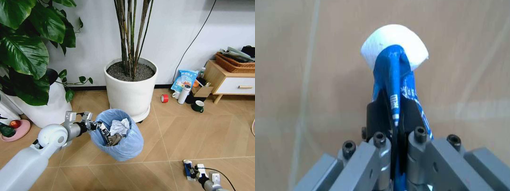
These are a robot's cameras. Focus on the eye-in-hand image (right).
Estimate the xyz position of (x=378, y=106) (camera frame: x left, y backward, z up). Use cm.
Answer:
(0.3, -11.3, -0.6)

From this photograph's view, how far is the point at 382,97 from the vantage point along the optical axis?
0.119m

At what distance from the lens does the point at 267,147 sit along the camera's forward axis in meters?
0.181

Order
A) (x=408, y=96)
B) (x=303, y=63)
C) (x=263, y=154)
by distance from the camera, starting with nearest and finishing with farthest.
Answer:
(x=408, y=96), (x=263, y=154), (x=303, y=63)

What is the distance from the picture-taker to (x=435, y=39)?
21.7 centimetres

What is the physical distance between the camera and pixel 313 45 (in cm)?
22.5

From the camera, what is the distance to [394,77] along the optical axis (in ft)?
0.370

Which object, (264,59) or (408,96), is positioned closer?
(408,96)

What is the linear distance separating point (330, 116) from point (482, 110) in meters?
0.182

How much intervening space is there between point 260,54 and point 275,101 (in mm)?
77

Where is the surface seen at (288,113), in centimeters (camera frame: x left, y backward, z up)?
(12.5, -19.4, -1.8)

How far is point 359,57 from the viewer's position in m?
0.214

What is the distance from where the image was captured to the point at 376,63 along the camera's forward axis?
13.0cm

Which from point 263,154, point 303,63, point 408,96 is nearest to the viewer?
point 408,96

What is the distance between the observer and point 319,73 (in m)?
0.210

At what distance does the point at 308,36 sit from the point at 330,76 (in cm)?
7.0

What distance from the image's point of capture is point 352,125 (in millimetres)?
185

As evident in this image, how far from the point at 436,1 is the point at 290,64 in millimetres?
232

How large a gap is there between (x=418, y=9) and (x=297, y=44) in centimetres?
19.0

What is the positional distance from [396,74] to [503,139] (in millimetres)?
143

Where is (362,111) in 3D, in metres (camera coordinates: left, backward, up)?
(0.025, -0.190, -0.015)

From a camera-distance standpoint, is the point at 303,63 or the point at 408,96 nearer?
the point at 408,96

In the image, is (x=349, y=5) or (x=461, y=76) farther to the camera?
(x=349, y=5)
